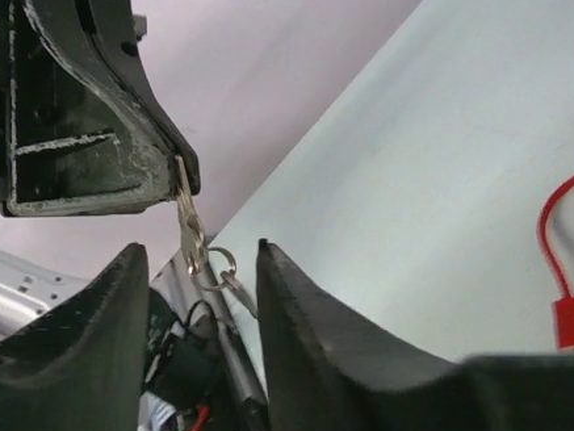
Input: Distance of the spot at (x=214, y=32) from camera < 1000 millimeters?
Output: Yes.
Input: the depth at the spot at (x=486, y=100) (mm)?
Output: 540
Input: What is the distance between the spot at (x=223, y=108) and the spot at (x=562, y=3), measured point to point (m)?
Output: 0.425
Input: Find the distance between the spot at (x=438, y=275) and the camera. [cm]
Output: 45.8
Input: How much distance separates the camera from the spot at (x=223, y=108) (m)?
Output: 0.797
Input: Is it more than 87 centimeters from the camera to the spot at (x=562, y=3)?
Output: No.
